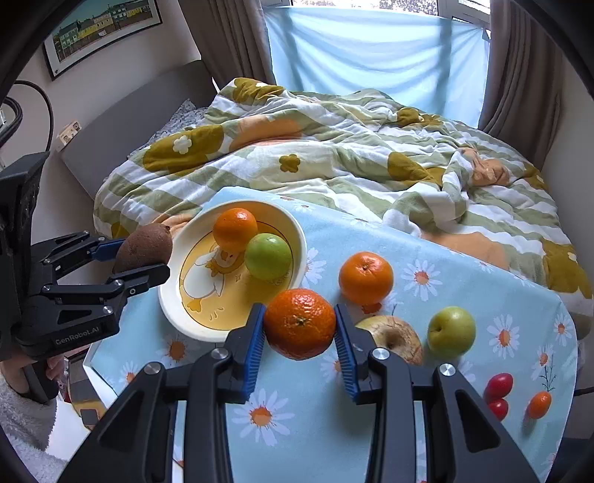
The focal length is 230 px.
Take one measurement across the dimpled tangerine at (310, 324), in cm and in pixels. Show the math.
Physical span: about 3.4 cm
Edges: (264, 324), (336, 324)
Span in pixels = 336 - 264 = 72 px
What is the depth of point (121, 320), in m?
0.271
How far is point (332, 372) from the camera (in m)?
0.209
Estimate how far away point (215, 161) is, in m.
0.706
